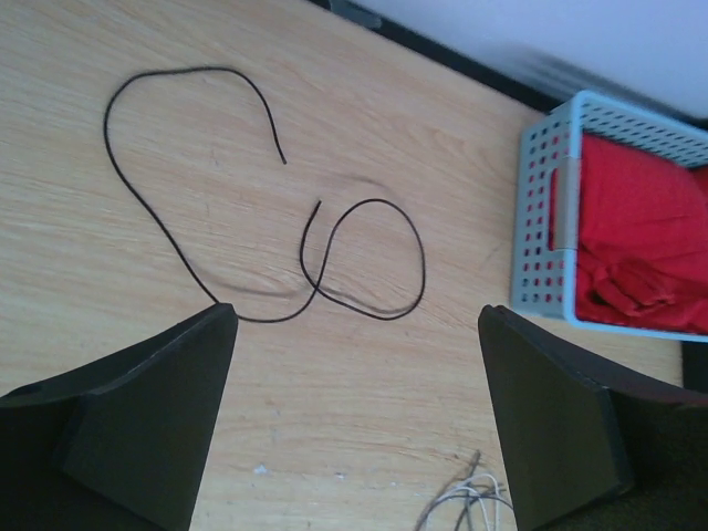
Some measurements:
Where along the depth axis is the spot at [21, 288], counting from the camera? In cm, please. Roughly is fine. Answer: 29 cm
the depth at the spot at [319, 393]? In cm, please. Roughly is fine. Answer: 36 cm
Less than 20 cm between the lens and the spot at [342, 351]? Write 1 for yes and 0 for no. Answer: 0
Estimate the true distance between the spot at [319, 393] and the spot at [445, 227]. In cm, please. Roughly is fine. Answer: 19 cm
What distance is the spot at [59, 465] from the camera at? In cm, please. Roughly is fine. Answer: 6 cm
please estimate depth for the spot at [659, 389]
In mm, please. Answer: 75 mm
